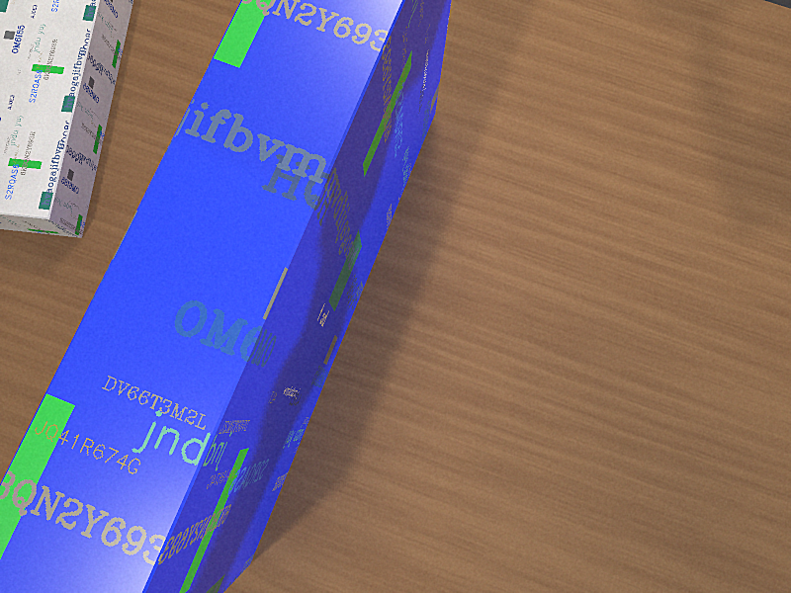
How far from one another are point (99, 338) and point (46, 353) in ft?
0.776

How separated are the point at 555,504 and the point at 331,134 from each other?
270mm

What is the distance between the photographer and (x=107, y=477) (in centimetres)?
17.2

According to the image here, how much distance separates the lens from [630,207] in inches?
15.63

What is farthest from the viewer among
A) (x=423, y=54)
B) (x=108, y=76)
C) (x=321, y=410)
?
(x=108, y=76)

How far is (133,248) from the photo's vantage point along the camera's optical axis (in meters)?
0.185

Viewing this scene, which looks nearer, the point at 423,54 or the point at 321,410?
the point at 423,54

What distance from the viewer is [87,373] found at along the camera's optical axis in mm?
178

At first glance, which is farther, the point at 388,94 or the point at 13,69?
the point at 13,69

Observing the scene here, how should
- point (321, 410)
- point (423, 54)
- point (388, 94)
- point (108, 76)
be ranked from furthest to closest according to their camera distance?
point (108, 76) → point (321, 410) → point (423, 54) → point (388, 94)

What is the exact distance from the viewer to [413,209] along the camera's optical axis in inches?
15.59

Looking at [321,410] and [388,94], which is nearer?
[388,94]

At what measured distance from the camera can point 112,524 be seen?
17.0cm

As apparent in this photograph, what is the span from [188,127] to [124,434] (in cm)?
9.7

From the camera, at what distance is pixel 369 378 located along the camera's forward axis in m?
0.375

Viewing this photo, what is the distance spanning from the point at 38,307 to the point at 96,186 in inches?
3.42

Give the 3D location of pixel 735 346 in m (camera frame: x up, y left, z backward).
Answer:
(-0.032, -0.215, -0.380)

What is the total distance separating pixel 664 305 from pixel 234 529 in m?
0.288

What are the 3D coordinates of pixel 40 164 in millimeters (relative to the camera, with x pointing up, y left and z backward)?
(79, 212, -359)

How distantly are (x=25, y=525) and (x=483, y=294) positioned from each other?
0.909ft

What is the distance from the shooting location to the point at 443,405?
1.219ft

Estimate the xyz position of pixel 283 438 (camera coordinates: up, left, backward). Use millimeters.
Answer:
(-70, 56, -298)

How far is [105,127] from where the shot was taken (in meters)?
0.404
